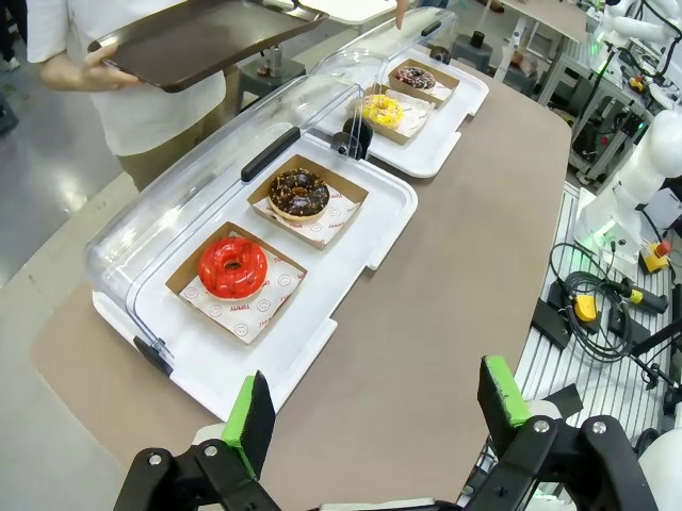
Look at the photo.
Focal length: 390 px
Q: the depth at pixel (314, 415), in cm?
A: about 44.2 cm
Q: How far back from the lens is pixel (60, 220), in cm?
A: about 153.4 cm
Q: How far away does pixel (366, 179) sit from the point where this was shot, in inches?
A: about 25.0 in
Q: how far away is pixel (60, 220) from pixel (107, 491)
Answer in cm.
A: about 126.4 cm
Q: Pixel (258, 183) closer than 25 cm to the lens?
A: no
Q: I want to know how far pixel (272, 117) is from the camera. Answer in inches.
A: about 17.4 in
